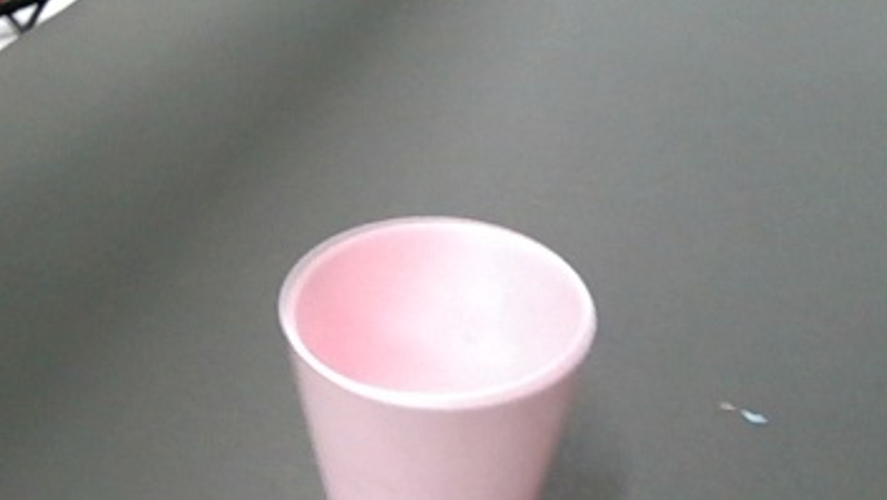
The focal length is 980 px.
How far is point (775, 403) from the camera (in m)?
0.338
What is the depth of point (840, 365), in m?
0.354
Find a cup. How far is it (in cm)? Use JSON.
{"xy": [440, 332], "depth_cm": 27.6}
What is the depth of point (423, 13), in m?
0.611
